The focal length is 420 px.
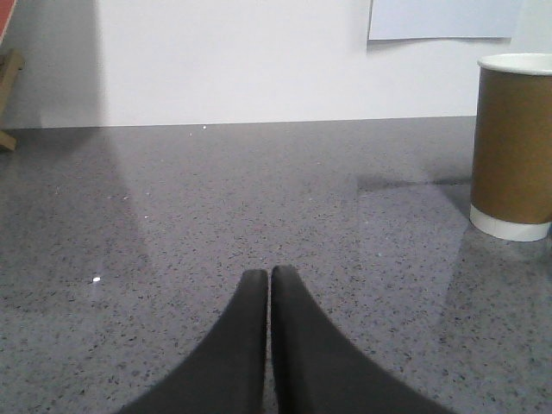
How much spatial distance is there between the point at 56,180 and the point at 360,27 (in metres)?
0.449

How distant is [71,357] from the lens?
9.34 inches

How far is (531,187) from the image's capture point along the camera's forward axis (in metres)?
0.311

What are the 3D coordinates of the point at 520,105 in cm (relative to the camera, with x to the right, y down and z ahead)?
(17.4, -5.6, 29.5)

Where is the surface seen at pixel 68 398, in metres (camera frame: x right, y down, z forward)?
(-0.097, 0.104, 0.213)

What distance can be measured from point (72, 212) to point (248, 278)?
339mm

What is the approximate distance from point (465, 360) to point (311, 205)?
0.653 feet

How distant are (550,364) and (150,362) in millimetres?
209

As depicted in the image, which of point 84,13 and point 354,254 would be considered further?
point 84,13

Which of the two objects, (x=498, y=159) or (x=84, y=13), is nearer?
(x=498, y=159)

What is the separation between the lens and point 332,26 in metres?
0.611

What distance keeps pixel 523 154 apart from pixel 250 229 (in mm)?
212

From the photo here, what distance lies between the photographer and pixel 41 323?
26.2 cm

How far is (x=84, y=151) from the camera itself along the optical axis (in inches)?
22.03

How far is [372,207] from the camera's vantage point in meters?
0.392

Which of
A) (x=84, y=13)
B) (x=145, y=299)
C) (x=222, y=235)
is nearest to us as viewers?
(x=145, y=299)

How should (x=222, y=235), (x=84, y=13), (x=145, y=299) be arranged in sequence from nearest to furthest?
(x=145, y=299) < (x=222, y=235) < (x=84, y=13)

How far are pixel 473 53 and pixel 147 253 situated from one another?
1.805 feet

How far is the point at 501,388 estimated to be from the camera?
0.685 feet

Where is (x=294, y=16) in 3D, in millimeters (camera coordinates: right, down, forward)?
(41, -241, 605)

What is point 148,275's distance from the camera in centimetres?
30.4

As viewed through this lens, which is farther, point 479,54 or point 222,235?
point 479,54

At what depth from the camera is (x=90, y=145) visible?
58.2 centimetres
